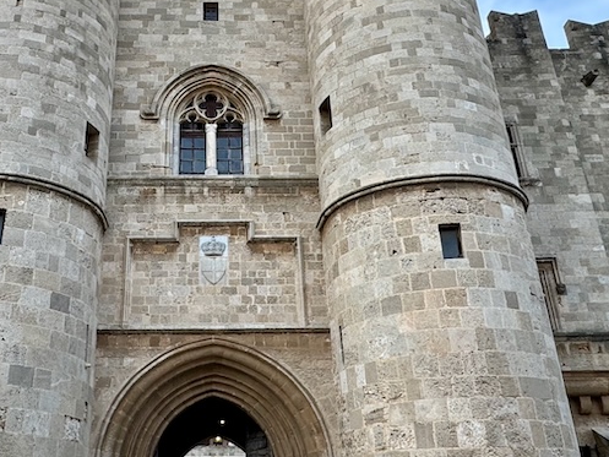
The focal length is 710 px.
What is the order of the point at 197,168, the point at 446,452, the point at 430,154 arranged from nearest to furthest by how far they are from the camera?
the point at 446,452
the point at 430,154
the point at 197,168

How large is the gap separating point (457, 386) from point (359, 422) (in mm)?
1343

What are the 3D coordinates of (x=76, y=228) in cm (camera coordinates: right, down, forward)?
(-324, 1, 977)

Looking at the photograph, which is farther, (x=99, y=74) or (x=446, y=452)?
(x=99, y=74)

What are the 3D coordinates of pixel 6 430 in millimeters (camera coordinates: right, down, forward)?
(-3503, 2389, 8095)

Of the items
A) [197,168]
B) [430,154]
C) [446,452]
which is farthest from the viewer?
[197,168]

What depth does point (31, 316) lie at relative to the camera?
8.78 metres

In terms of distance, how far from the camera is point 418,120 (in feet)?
34.4

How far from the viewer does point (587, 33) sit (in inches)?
627

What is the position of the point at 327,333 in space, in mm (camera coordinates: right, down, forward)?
(313, 1540, 10682)

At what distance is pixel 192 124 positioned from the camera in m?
12.6

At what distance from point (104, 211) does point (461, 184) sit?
17.4 ft

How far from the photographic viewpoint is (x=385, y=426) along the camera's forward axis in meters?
8.97

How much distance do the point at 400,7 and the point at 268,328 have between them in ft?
18.2

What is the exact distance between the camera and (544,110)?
47.7 feet

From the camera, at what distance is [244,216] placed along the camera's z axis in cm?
1144

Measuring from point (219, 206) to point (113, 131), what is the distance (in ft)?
7.85

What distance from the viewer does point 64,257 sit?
9.40 meters

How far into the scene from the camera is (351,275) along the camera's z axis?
9.99 metres

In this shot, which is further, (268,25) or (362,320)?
(268,25)

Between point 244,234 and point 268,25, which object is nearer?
point 244,234

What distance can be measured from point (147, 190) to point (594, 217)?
7960 millimetres

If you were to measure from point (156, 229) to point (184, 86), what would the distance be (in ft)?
9.98
